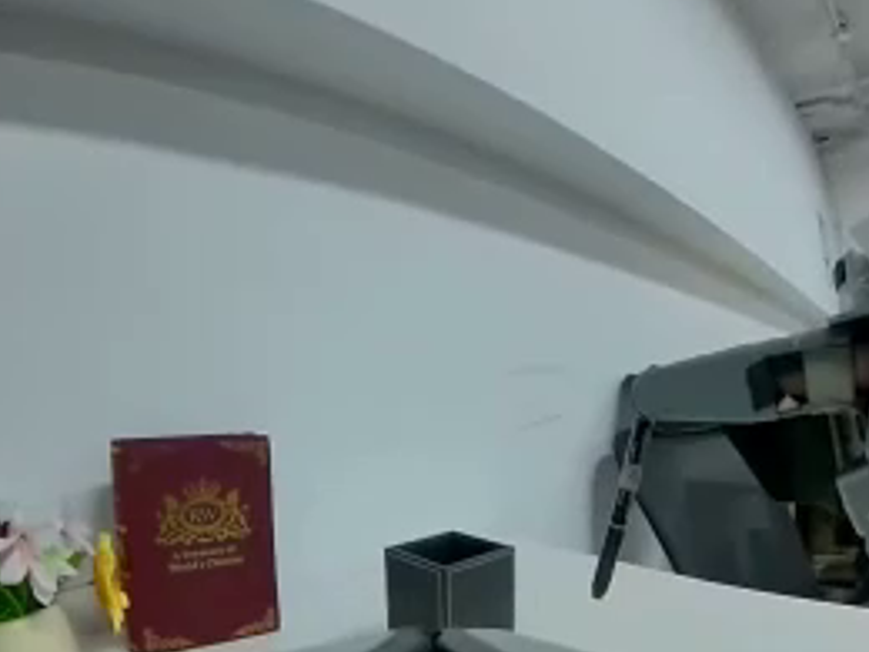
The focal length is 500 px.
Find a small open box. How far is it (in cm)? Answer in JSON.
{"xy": [446, 583], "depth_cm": 39.3}
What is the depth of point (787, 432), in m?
0.220
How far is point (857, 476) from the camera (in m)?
0.174
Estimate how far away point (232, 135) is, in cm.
59.2
